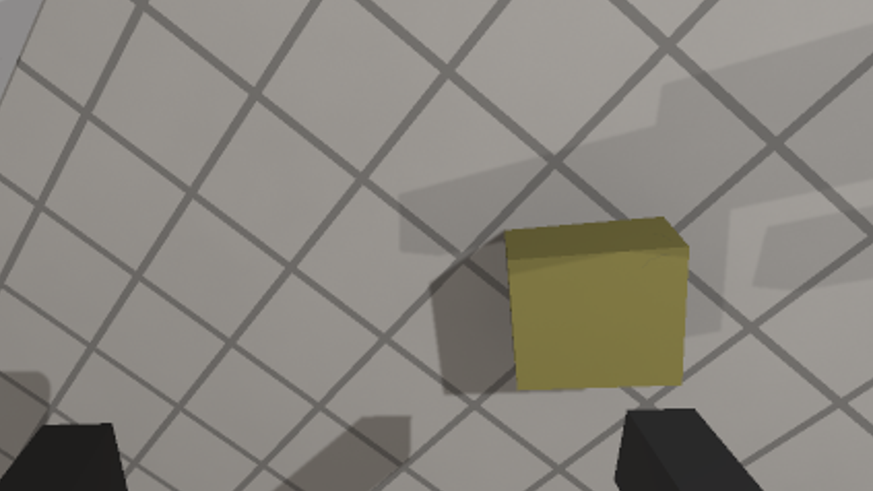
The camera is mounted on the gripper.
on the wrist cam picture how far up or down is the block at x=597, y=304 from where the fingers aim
Up: 10 mm
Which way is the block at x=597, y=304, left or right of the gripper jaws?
Right
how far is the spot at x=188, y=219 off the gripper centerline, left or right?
Left: 51 mm
